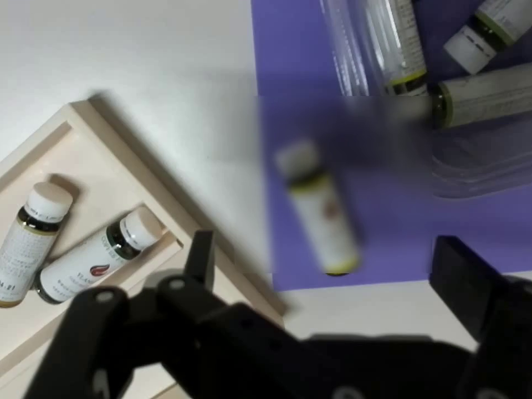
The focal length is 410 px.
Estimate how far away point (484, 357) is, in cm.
8.0
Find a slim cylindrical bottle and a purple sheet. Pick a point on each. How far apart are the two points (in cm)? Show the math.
Slim cylindrical bottle: at (519, 89), depth ≈ 19.8 cm
Purple sheet: at (531, 226), depth ≈ 25.0 cm
Gap in the image plane ≈ 8.1 cm
Depth gap = 25.0 - 19.8 = 5.2 cm
Distance = √(gap in the image plane² + depth gap²) = √(8.1² + 5.2²) = 9.6 cm
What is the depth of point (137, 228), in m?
0.224
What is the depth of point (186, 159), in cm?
23.6
